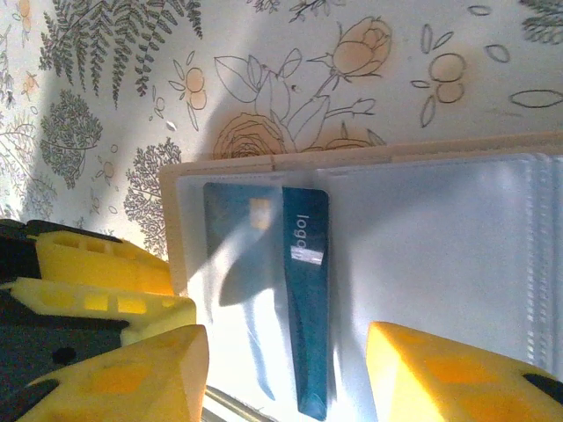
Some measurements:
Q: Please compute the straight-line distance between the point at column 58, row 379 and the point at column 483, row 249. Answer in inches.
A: 4 in.
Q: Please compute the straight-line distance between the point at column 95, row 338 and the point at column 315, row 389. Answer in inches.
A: 3 in.
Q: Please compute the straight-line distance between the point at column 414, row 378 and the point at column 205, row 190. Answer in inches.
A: 4 in.
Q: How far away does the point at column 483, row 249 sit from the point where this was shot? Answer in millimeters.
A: 89 mm.
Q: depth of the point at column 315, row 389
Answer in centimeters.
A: 13 cm.
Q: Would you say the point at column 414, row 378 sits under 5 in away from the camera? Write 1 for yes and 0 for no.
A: 1
